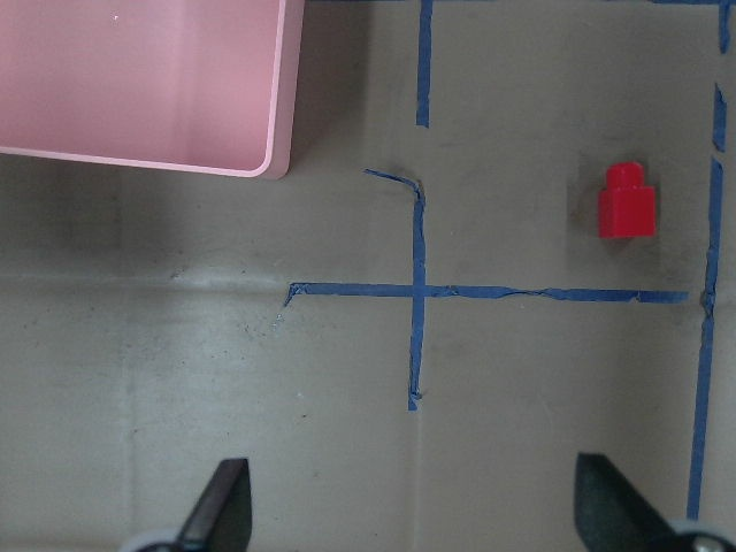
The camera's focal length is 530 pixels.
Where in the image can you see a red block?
(627, 204)
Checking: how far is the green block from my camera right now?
Not in view.
